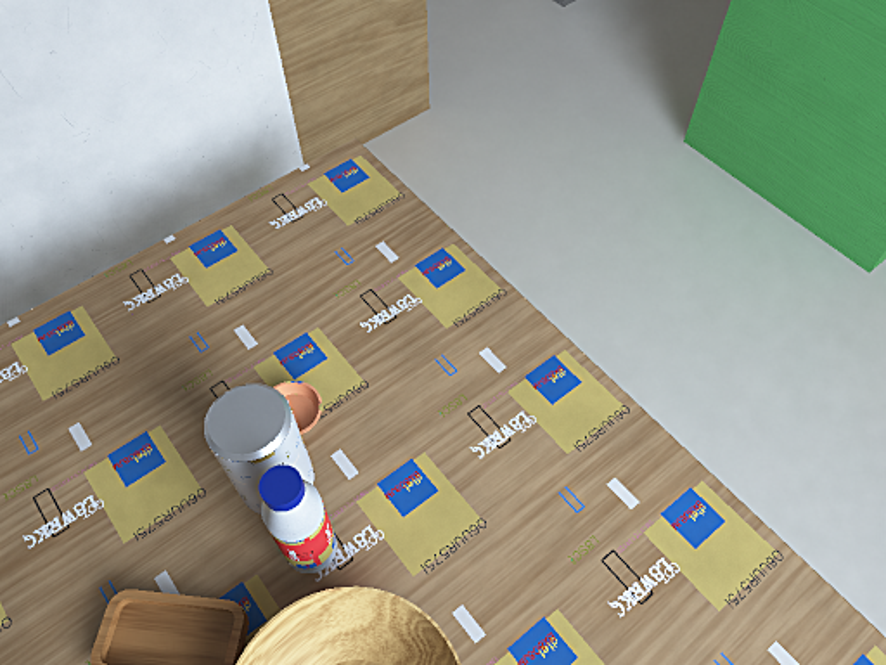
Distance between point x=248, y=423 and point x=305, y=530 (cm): 9.1
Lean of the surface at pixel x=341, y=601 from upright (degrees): 28
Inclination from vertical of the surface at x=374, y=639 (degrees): 44
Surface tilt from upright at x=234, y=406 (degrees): 90
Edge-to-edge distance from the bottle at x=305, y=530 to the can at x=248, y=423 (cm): 1.4
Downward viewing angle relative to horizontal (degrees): 56
